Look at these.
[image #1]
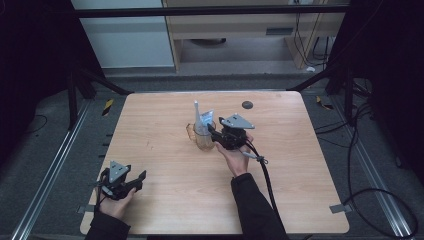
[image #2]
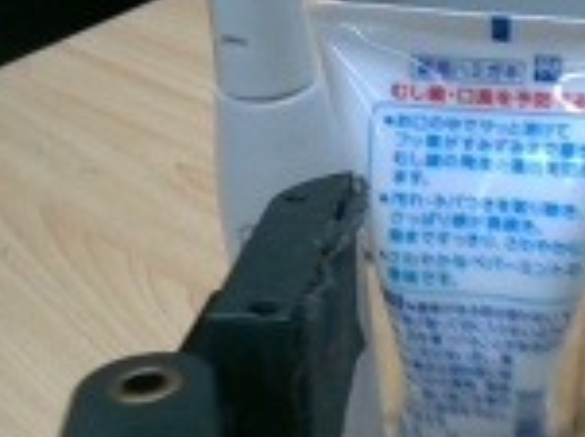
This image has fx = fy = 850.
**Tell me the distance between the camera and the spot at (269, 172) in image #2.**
4.8 inches.

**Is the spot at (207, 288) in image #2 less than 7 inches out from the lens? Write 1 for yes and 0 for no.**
0

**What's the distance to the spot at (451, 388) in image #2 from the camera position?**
4.9 inches.

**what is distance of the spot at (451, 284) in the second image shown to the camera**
4.7 inches.

